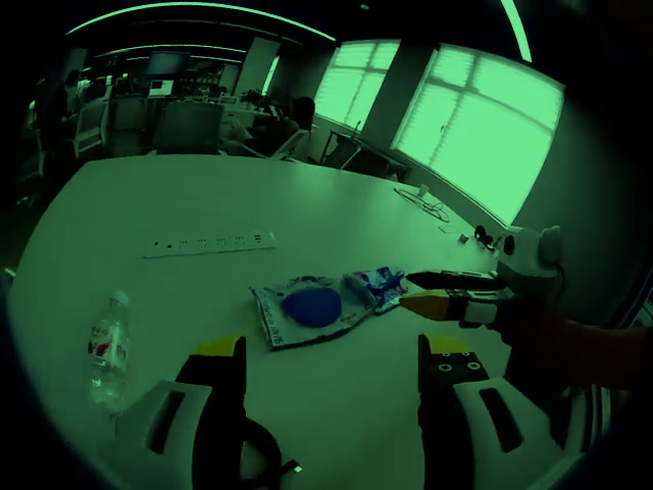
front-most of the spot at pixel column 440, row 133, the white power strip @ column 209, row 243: The white power strip @ column 209, row 243.
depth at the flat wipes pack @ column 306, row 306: 356 millimeters.
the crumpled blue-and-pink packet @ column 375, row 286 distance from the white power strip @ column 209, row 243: 359 millimeters.
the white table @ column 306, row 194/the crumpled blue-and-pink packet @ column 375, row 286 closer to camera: The crumpled blue-and-pink packet.
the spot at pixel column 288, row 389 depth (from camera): 238 millimeters.
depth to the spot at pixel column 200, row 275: 327 millimeters.
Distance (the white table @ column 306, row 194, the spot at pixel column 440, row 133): 2213 millimeters.
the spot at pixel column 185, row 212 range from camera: 434 millimeters.
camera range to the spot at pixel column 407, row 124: 2397 millimeters.
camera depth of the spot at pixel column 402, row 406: 258 millimeters.
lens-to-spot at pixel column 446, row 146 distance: 2057 millimeters.
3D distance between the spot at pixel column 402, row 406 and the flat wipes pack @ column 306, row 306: 240 millimeters.
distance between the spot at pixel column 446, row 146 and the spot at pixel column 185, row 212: 2558 millimeters.
